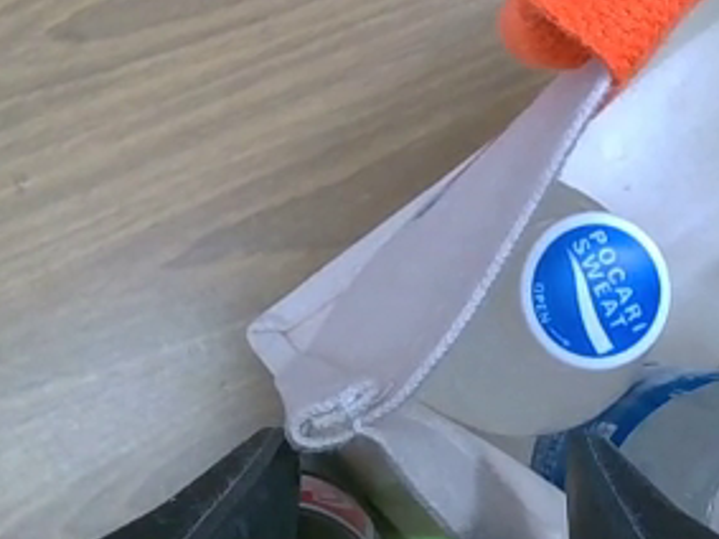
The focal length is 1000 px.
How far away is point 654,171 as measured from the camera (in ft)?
1.291

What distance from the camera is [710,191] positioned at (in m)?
0.394

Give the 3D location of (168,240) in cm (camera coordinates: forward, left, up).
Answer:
(38.1, 7.0, 1.0)

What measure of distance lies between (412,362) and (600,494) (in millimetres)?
32

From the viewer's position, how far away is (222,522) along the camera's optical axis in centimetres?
10.4

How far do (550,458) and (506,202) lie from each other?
108mm

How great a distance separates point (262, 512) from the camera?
4.71 inches

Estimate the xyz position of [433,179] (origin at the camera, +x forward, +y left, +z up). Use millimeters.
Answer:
(389, -29, 35)

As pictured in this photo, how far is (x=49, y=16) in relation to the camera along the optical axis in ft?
1.257

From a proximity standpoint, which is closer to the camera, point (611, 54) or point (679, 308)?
point (611, 54)

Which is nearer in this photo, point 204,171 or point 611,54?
point 611,54

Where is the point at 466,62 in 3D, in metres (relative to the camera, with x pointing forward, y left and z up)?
(0.393, -0.042, 0.081)

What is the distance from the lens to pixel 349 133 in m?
0.388

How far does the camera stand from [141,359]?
37.7cm

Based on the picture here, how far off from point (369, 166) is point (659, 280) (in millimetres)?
218

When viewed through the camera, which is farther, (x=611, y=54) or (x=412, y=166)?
(x=412, y=166)

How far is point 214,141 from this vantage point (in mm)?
384

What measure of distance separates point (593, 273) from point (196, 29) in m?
0.249

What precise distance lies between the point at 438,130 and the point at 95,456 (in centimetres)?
17.7

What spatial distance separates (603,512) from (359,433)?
3.5 centimetres

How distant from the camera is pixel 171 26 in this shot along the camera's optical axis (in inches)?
15.20
